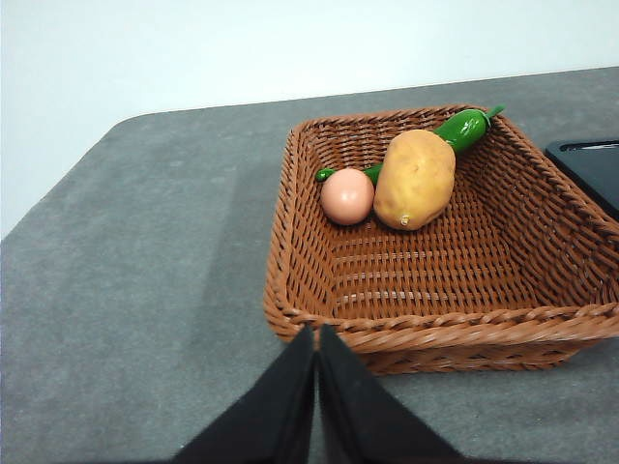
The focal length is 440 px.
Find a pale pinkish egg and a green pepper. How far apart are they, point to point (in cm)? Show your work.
Pale pinkish egg: at (347, 196), depth ≈ 33.7 cm
Green pepper: at (463, 129), depth ≈ 38.9 cm
Difference across the image ≈ 12.4 cm
Depth difference = 38.9 − 33.7 = 5.2 cm
Total distance = √(difference across the image² + depth difference²) = √(12.4² + 5.2²) = 13.4 cm
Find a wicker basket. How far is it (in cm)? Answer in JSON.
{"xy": [309, 280], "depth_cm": 27.1}
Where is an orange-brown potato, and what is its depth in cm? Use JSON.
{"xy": [415, 178], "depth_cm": 31.1}
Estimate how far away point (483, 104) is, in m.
0.618
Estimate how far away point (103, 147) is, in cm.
60.9
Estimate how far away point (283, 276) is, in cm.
23.2
